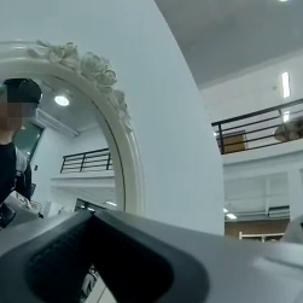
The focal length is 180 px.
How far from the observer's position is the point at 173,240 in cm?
8.2

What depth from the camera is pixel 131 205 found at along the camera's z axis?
0.452 meters

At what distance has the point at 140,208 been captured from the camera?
0.469m

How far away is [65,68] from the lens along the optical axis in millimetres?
303

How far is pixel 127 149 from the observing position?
18.02 inches

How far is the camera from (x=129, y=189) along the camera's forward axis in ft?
1.513

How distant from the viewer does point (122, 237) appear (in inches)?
3.46

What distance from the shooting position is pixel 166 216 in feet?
2.015

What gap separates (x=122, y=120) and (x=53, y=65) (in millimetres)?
211

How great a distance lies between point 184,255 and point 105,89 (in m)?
0.385

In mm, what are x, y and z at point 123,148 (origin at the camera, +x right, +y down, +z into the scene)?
(-68, -8, 459)

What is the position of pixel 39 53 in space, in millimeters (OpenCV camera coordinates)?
(-187, -171, 244)

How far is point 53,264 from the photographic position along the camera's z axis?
72mm

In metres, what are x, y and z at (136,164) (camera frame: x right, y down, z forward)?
(-0.036, 0.034, 0.471)

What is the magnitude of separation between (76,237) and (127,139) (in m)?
0.371

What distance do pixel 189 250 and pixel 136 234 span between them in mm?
25
